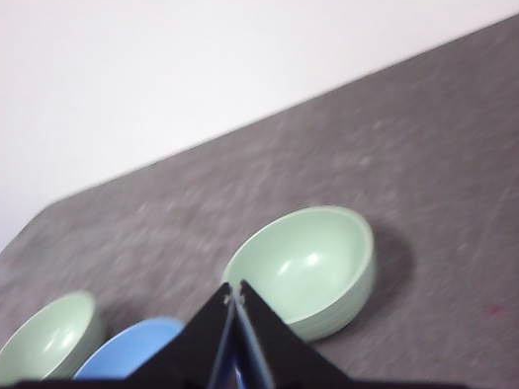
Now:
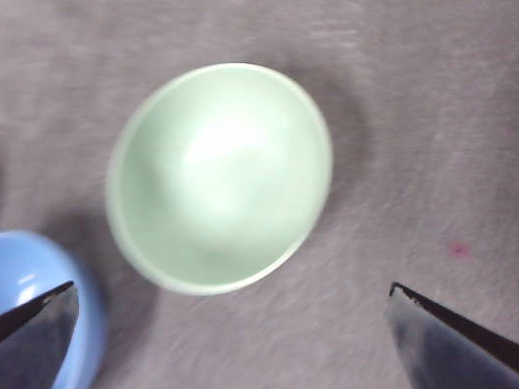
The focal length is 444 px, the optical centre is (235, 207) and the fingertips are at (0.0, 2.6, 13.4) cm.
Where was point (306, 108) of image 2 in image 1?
[353, 217]
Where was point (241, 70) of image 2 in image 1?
[307, 213]
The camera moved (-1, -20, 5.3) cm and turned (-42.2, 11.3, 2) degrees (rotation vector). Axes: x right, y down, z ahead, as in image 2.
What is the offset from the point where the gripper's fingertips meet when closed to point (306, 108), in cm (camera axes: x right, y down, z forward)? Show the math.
Match in image 1: (353, 217)
Lens distortion: small
Corrected for the turn = (353, 217) rotated by (42.2, -11.3, -2) degrees = (274, -175)
Disparity in y = -175 − 108 = -283 px
Pixels from centre = -175 − 207 = -382 px
Depth = (focal length × move down − pixels from centre × move ahead) / disparity = (444 × (-20) − (-382) × 5.3) / (-283) = (-8880 − (-2024.6)) / (-283) = -6855.4 / (-283) = 24.2 cm
Right of the camera = (x − centre x) × depth / focal length = (306 − 235) × 24.2 / 444 = 3.9 cm
Down from the camera = (y − centre y) × depth / focal length = (108 − 207) × 24.2 / 444 = -5.4 cm
Offset = (right, down, depth) − fingertips = (3.9, -5.4, 24.2) − (0.0, 2.6, 13.4) = (3.9, -8.0, 10.8) cm
If I closed now, would that point be between the fingertips? no
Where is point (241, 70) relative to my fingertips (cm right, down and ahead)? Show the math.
Match in image 1: (307, 213)
Lens distortion: small
Corrected for the turn = (307, 213) rotated by (42.2, -11.3, -2) degrees = (216, -185)
Disparity in y = -185 − 70 = -255 px
Pixels from centre = -185 − 207 = -392 px
Depth = (focal length × move down − pixels from centre × move ahead) / disparity = (444 × (-20) − (-392) × 5.3) / (-255) = (-8880 − (-2077.6)) / (-255) = -6802.4 / (-255) = 26.7 cm
Right of the camera = (x − centre x) × depth / focal length = (241 − 235) × 26.7 / 444 = 0.4 cm
Down from the camera = (y − centre y) × depth / focal length = (70 − 207) × 26.7 / 444 = -8.2 cm
Offset = (right, down, depth) − fingertips = (0.4, -8.2, 26.7) − (0.0, 2.6, 13.4) = (0.4, -10.8, 13.3) cm
If I closed now, would that point be between the fingertips? no
